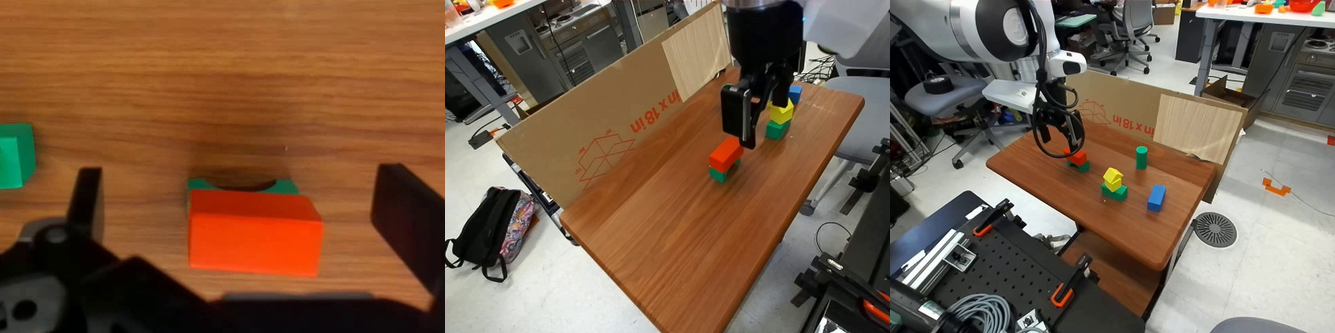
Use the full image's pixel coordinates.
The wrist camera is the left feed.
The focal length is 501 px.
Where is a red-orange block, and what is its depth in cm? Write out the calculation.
Position in the image: (256, 239)
Endpoints: (188, 228), (322, 237)
Size in pixels = √((322 − 188)² + (237 − 228)²) = 134 px
True size ≈ 6.4 cm
Depth = focal length × true size / size in pixels = 501 × 6.4 / 134 = 23.9 cm
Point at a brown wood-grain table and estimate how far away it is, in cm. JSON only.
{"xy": [157, 31], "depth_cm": 27.3}
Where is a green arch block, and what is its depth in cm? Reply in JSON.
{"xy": [283, 186], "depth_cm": 28.6}
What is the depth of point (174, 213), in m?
0.30
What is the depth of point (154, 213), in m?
0.30
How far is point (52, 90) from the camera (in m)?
0.28
